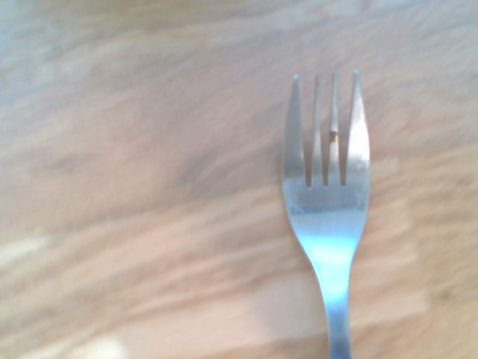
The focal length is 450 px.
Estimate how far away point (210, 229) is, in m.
0.153
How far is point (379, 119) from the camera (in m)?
0.154
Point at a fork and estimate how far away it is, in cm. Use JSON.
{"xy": [326, 211], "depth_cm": 14.7}
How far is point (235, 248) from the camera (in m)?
0.153
